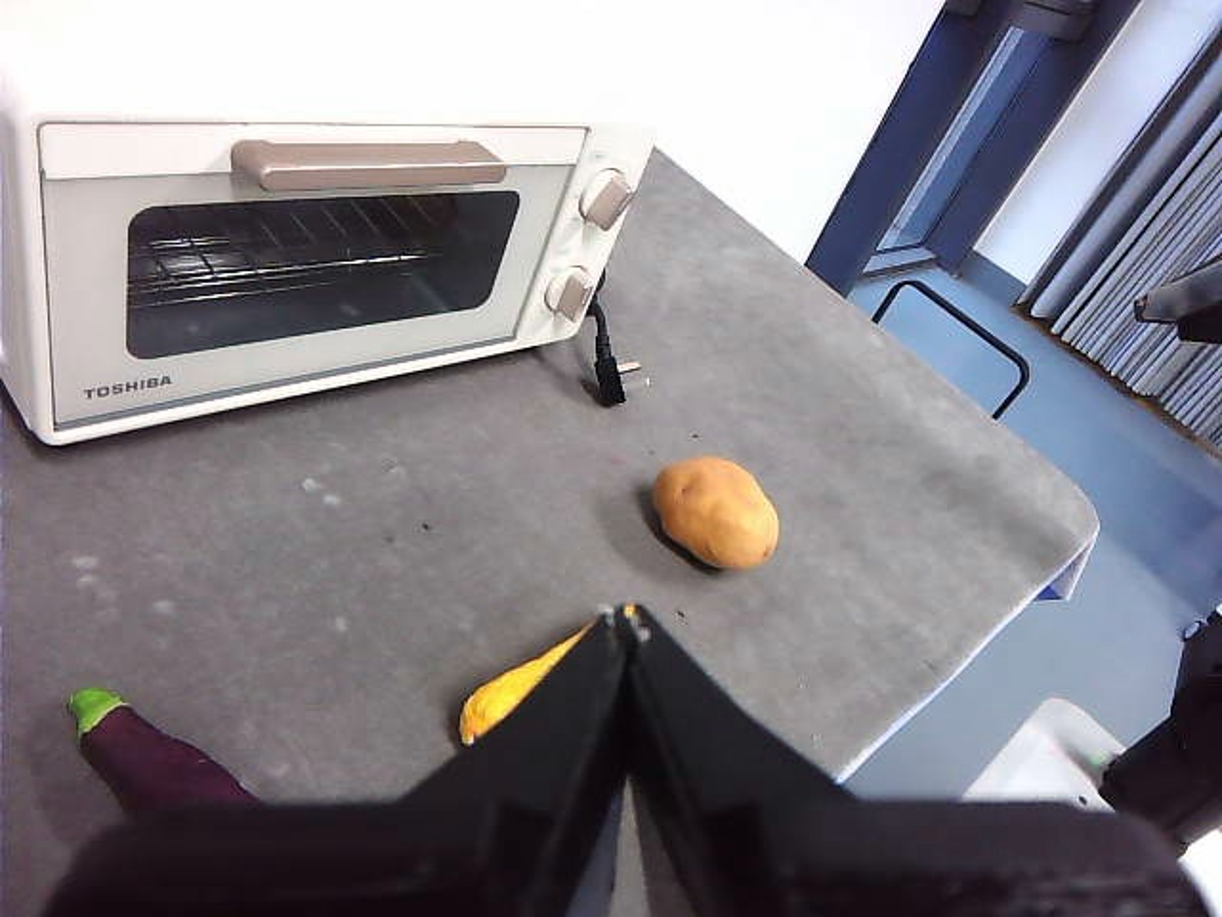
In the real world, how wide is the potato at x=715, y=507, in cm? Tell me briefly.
My estimate is 8.8 cm.
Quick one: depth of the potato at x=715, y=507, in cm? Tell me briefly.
I'd estimate 54.4 cm.
